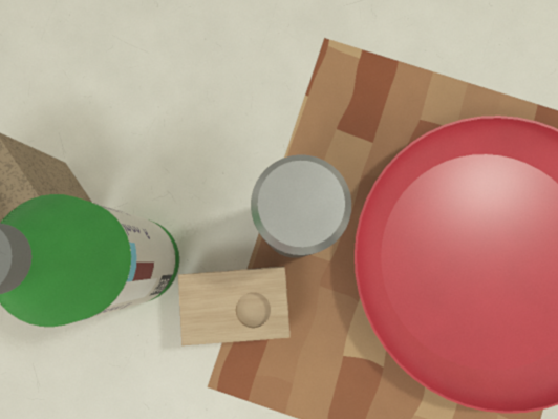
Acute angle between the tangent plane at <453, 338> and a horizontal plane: 0°
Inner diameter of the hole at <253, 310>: 0.025m
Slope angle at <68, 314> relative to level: 59°
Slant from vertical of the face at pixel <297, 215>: 90°
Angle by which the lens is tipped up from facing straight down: 7°
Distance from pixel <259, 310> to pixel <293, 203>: 0.120m
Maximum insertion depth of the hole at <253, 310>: 0.007m
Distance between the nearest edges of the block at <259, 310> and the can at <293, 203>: 0.008m
